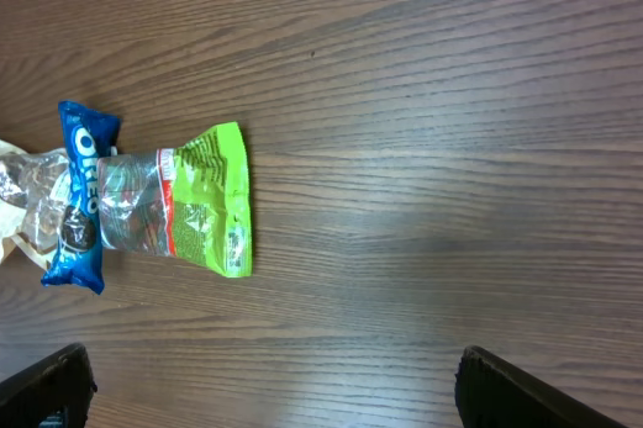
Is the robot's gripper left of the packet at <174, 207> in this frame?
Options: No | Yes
No
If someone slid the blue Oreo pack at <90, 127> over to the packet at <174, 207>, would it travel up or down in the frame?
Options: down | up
down
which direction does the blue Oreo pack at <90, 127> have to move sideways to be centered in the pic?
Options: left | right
right
